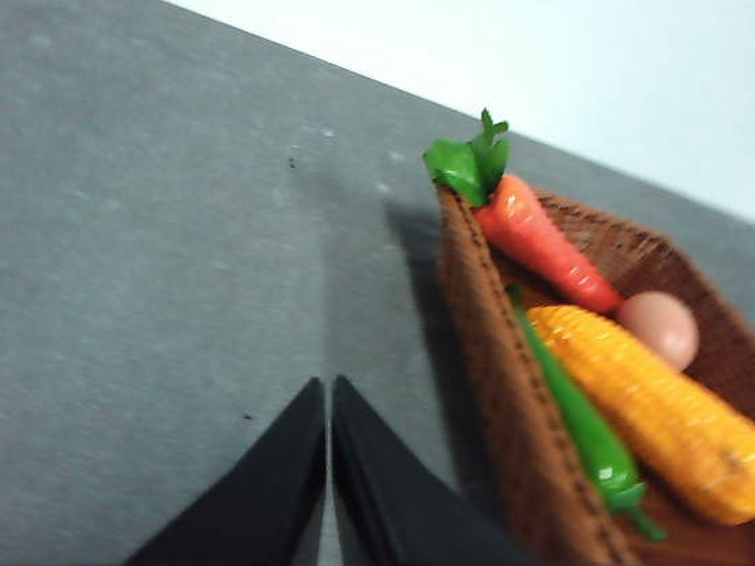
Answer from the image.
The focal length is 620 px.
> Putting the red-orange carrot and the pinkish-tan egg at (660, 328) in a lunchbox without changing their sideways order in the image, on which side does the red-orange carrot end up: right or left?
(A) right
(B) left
(B) left
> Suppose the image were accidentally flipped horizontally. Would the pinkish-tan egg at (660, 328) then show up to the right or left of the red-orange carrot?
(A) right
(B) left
(B) left
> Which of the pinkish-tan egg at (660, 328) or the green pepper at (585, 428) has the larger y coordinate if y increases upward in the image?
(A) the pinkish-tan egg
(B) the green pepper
(A) the pinkish-tan egg
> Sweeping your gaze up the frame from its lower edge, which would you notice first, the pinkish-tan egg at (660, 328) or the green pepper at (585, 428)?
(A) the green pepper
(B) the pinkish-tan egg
(A) the green pepper
